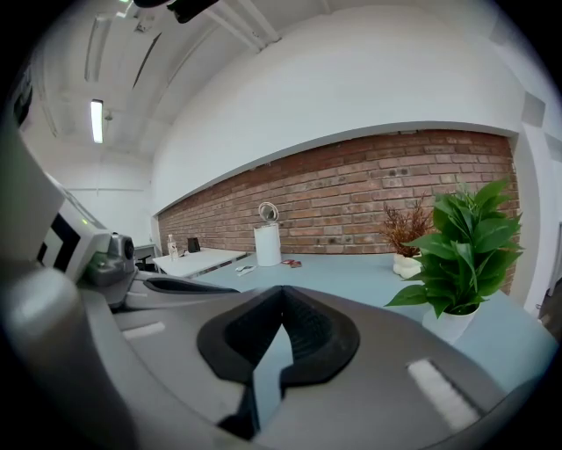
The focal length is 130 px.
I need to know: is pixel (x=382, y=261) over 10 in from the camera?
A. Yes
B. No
A. Yes
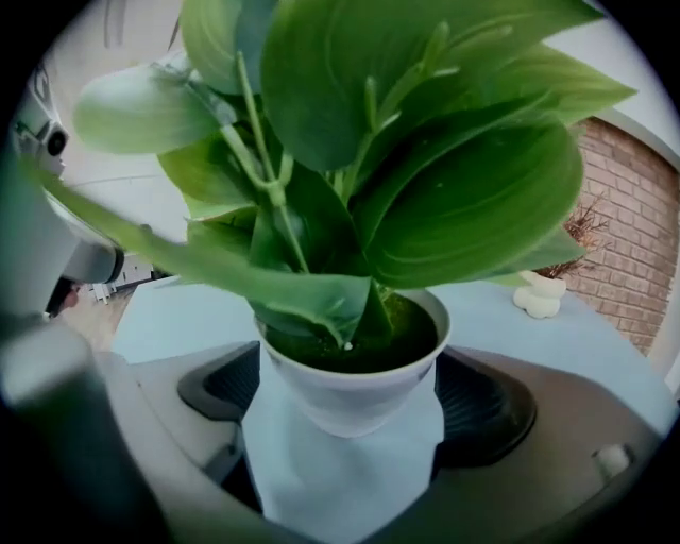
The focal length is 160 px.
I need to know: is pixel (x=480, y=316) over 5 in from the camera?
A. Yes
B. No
A. Yes
